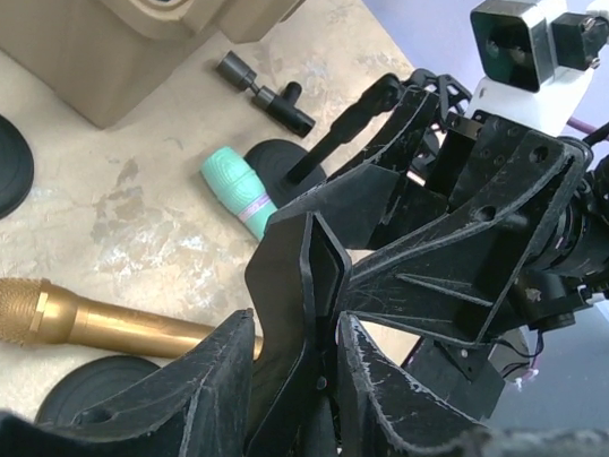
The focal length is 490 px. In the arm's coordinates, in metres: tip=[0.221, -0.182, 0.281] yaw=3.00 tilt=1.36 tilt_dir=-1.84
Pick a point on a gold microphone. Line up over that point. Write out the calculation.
Gold microphone: at (35, 312)
Going straight down, the gripper lands at: (294, 322)
Offset right in the picture ≈ -0.069 m
Offset up in the picture ≈ 0.061 m
Picture right, in the arm's axes = (cos(yaw), sin(yaw)) = (cos(3.00), sin(3.00)) = (-0.990, 0.141)
Picture up, in the arm's axes = (-sin(yaw), cos(yaw)) = (-0.141, -0.990)
Move = offset right × picture right + offset up × picture up = -0.069 × (-0.990, 0.141) + 0.061 × (-0.141, -0.990) = (0.060, -0.070) m
New position = tip + move = (0.221, -0.182) + (0.060, -0.070) = (0.281, -0.252) m
Length of the move = √(0.060² + (-0.070)²) = 0.092 m
Lined up before the move (within 0.02 m)? 0.092 ≥ 0.02, so no
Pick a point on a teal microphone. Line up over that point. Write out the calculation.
Teal microphone: at (231, 179)
Going straight down, the gripper lands at: (294, 322)
Offset right in the picture ≈ 0.060 m (as if seen from straight overhead; perspective puts the point's pixel left of the landing spot)
Offset up in the picture ≈ 0.223 m
Picture right, in the arm's axes = (cos(yaw), sin(yaw)) = (cos(3.00), sin(3.00)) = (-0.990, 0.141)
Picture up, in the arm's axes = (-sin(yaw), cos(yaw)) = (-0.141, -0.990)
Move = offset right × picture right + offset up × picture up = 0.060 × (-0.990, 0.141) + 0.223 × (-0.141, -0.990) = (-0.091, -0.212) m
New position = tip + move = (0.221, -0.182) + (-0.091, -0.212) = (0.130, -0.394) m
Length of the move = √((-0.091)² + (-0.212)²) = 0.231 m
Lined up before the move (within 0.02 m)? 0.231 ≥ 0.02, so no
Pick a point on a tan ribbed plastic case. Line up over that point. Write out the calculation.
Tan ribbed plastic case: at (102, 40)
Going straight down, the gripper lands at: (294, 322)
Offset right in the picture ≈ -0.077 m
Offset up in the picture ≈ 0.248 m
Picture right, in the arm's axes = (cos(yaw), sin(yaw)) = (cos(3.00), sin(3.00)) = (-0.990, 0.141)
Picture up, in the arm's axes = (-sin(yaw), cos(yaw)) = (-0.141, -0.990)
Move = offset right × picture right + offset up × picture up = -0.077 × (-0.990, 0.141) + 0.248 × (-0.141, -0.990) = (0.041, -0.256) m
New position = tip + move = (0.221, -0.182) + (0.041, -0.256) = (0.262, -0.438) m
Length of the move = √(0.041² + (-0.256)²) = 0.259 m
Lined up before the move (within 0.02 m)? 0.259 ≥ 0.02, so no
